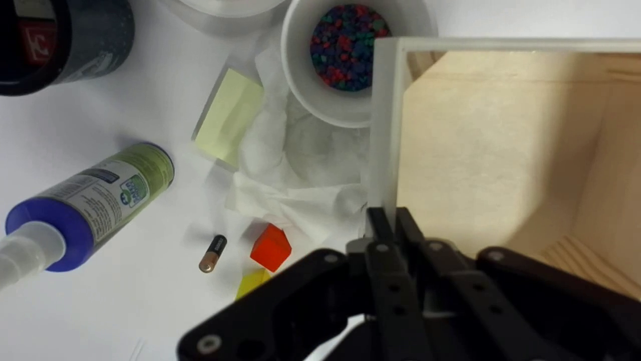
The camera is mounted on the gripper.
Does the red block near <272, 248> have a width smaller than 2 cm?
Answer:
no
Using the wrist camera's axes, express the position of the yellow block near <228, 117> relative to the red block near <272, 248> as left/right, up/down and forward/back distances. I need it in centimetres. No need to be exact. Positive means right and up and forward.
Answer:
(-4, +12, -2)
